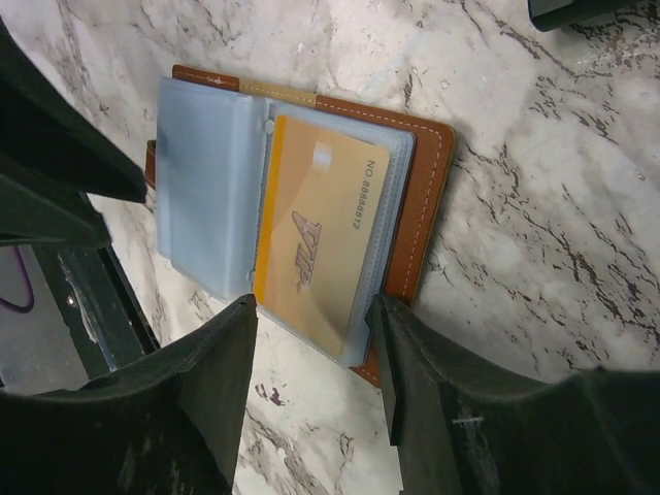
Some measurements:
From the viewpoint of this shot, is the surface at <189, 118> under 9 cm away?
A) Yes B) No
B) No
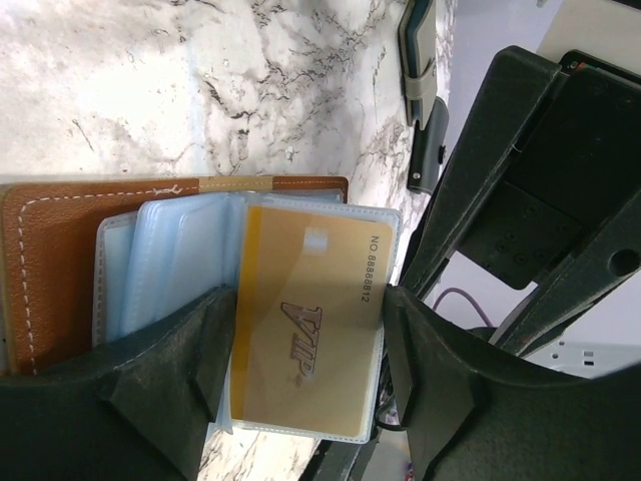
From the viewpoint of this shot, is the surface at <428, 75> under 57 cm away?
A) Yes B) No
A) Yes
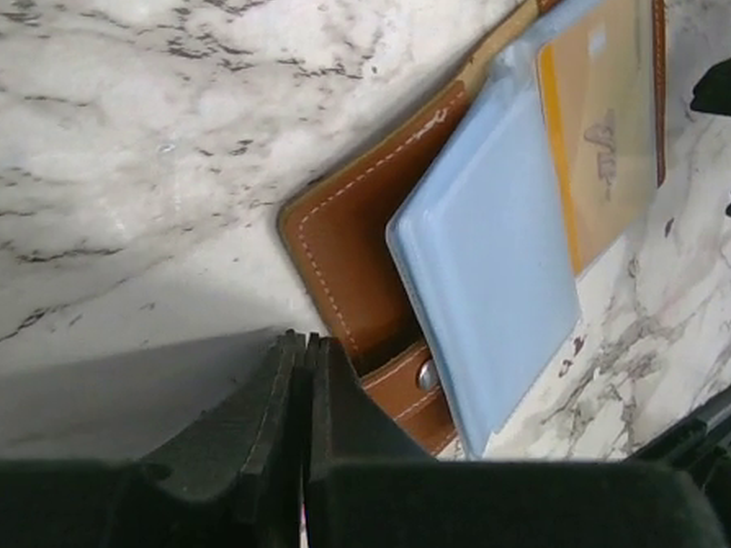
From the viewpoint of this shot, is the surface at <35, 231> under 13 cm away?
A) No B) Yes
B) Yes
